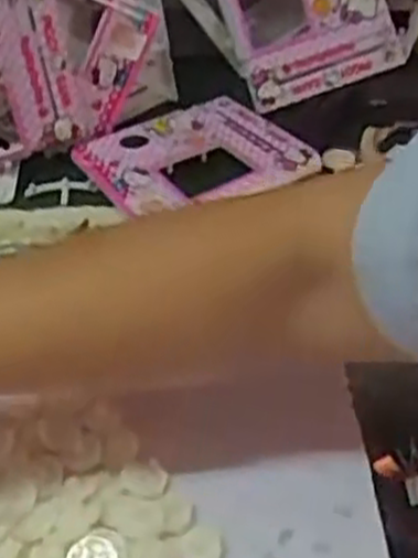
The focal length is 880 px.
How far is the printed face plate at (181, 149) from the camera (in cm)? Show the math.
Edges: (71, 154), (321, 169)
Actual size ~ 17.7 cm
Apparent size = sqrt((321 - 71)**2 + (169 - 154)**2) = 250 px
Distance = focal length * actual size / apparent size = 880 * 17.7 / 250 = 62.3 cm
